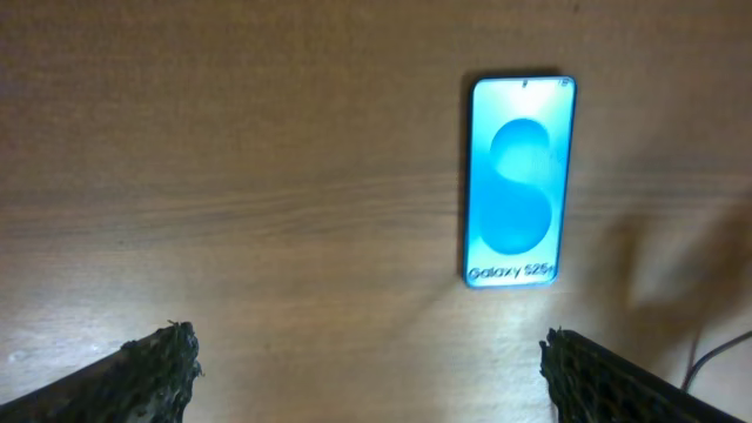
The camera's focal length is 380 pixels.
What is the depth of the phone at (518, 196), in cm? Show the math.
True span ≈ 15.6 cm
Opposite edges: (516, 285), (523, 78)
Span in pixels = √((523 - 516)² + (285 - 78)²) = 207 px
Distance = focal length · true span / span in pixels = 380 · 15.6 / 207 = 28.6 cm
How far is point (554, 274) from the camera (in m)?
0.304
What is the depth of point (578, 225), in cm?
30.2
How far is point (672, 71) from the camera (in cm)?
27.6
